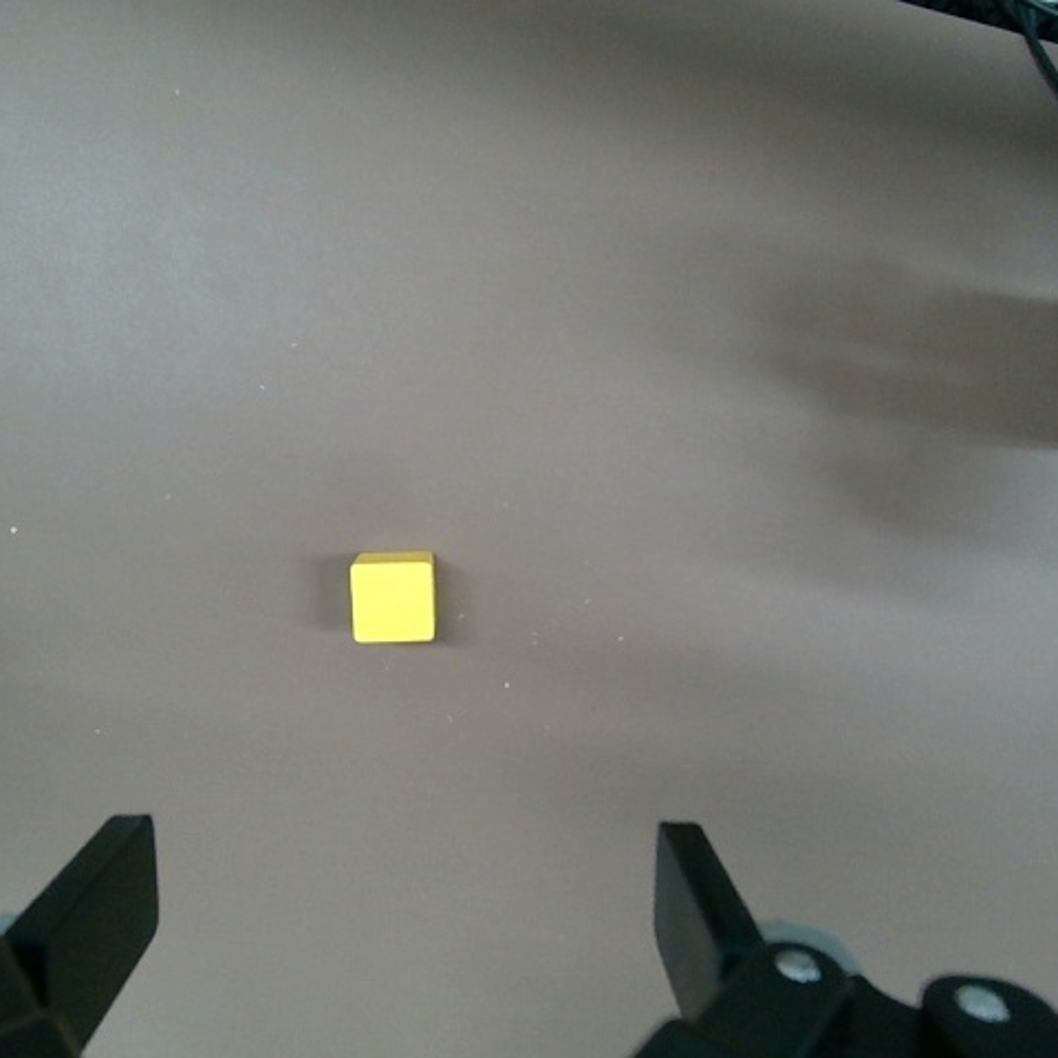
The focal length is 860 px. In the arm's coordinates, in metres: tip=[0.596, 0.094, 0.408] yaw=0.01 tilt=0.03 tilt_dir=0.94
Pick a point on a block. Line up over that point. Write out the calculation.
Block: pixel (393, 583)
Spot straight below the gripper: (439, 563)
Error right in the picture ≈ -0.027 m
Error up in the picture ≈ -0.005 m
Picture right, in the arm's axes = (cos(yaw), sin(yaw)) = (cos(0.01), sin(0.01)) = (1.000, 0.010)
Picture up, in the arm's axes = (-sin(yaw), cos(yaw)) = (-0.010, 1.000)
Move = error right * picture right + error up * picture up = -0.027 * (1.000, 0.010) + (-0.005) * (-0.010, 1.000) = (-0.027, -0.005) m
New position = tip + move = (0.596, 0.094) + (-0.027, -0.005) = (0.569, 0.089) m
Length of the move = sqrt((-0.027)^2 + (-0.005)^2) = 0.027 m
Lined up before the move (within 0.02 m)? 0.027 >= 0.02, so no
